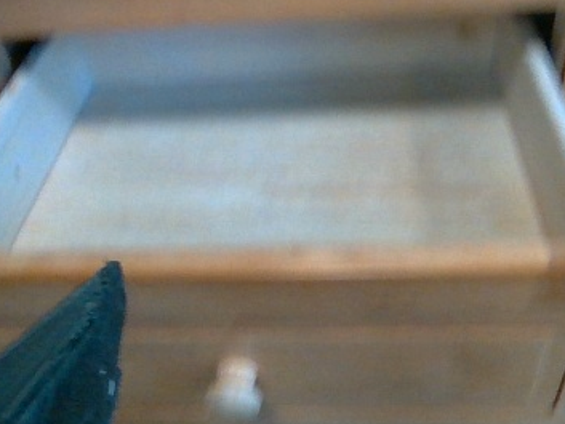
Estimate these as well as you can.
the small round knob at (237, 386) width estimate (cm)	2.3
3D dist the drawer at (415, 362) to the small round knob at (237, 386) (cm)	7.9
